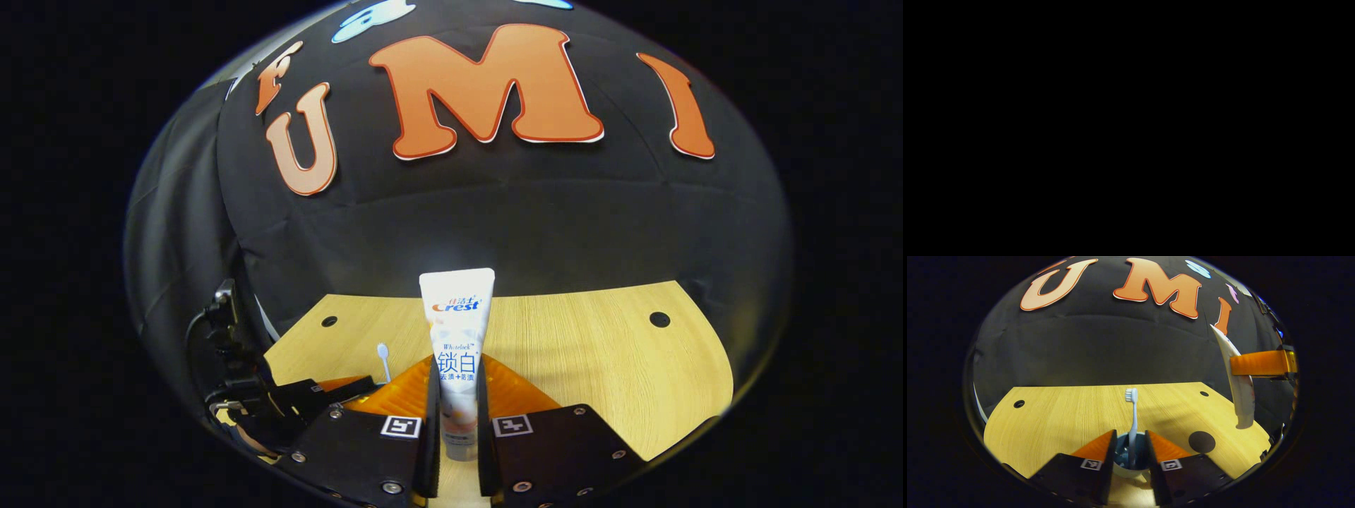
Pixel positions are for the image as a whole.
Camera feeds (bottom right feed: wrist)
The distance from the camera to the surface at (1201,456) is 2.3 inches.
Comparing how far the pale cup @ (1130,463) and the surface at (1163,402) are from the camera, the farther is the surface at (1163,402).
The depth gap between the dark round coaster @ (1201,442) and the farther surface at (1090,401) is 5.4 inches.
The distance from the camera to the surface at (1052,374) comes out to 14.8 inches.
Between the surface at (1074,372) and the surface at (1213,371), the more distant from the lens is the surface at (1213,371).
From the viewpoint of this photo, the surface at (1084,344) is 13.9 inches away.
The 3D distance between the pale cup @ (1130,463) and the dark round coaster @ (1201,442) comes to 10.5 inches.
